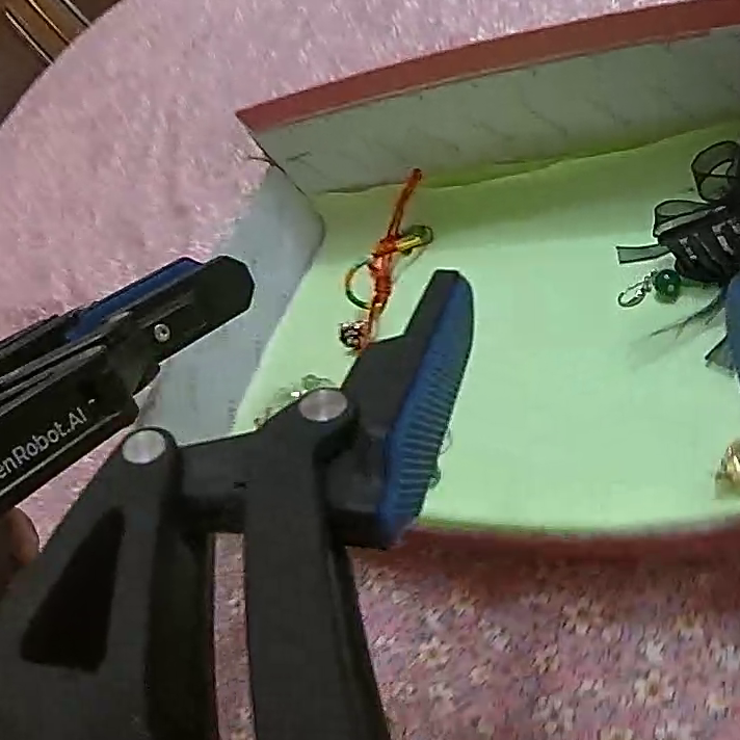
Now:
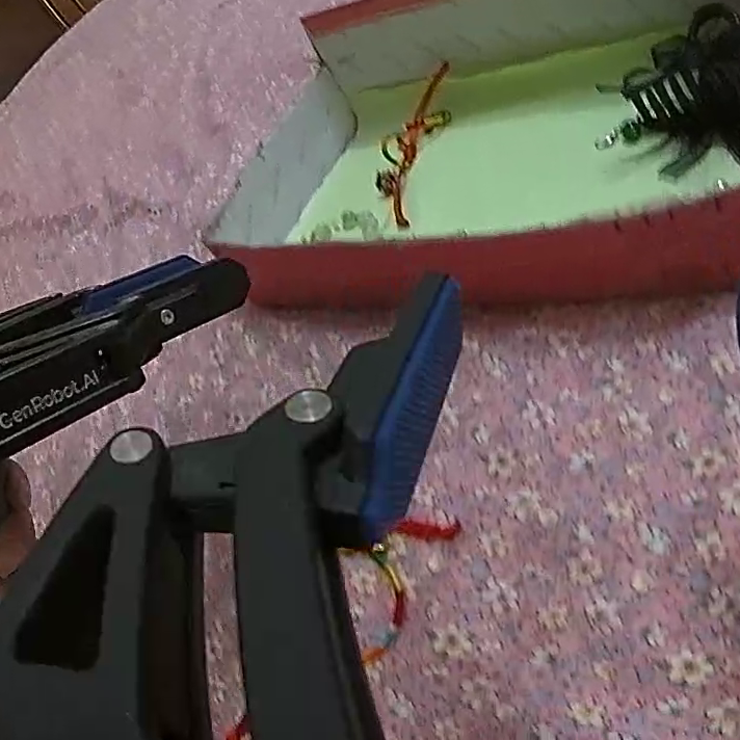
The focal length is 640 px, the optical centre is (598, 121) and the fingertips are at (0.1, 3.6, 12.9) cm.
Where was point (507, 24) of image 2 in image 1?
[494, 120]
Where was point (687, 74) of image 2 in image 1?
out of view
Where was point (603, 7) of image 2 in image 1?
[623, 98]
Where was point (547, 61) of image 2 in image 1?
[550, 169]
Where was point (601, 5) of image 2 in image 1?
[620, 96]
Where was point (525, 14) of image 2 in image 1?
[516, 107]
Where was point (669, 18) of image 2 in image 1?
[715, 111]
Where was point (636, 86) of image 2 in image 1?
[674, 228]
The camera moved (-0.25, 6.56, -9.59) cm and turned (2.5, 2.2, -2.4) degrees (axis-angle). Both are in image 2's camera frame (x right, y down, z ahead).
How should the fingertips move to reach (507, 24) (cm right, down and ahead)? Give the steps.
Same point in image 1: (494, 120)
Lens distortion: small
Without the rotation = (494, 120) rotated by (-2.5, -2.2, 2.4) degrees = (468, 143)
Parallax in y = 143 - 24 = 119 px
Pixels from centre = 143 - 121 = 22 px
Depth = (focal length * move down - pixels from centre * move ahead) / parallax = (640 * 6.56 - 22 * (-9.59)) / 119 = (4198.4 - (-210.98)) / 119 = 4409.38 / 119 = 37.1 cm
Right of the camera = (x - centre x) * depth / focal length = (507 - 598) * 37.1 / 640 = -5.3 cm
Down from the camera = (y - centre y) * depth / focal length = (24 - 121) * 37.1 / 640 = -5.6 cm
From the fingertips = (right, down, depth) - fingertips = (-5.3, -5.6, 37.1) - (0.1, 3.6, 12.9) = (-5.4, -9.2, 24.2) cm
Would closing now pinch that exact spot? no
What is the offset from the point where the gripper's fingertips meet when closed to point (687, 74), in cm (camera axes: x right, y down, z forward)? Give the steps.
Same point in image 1: out of view, so can't triangulate
Depth by eye ~ 30.3 cm
Right of the camera = (x - centre x) * depth / focal length = (687 - 598) * 30.3 / 640 = 4.2 cm
Down from the camera = (y - centre y) * depth / focal length = (74 - 121) * 30.3 / 640 = -2.2 cm
From the fingertips = (right, down, depth) - fingertips = (4.2, -2.2, 30.3) - (0.1, 3.6, 12.9) = (4.1, -5.8, 17.4) cm
Would closing now pinch that exact spot? no
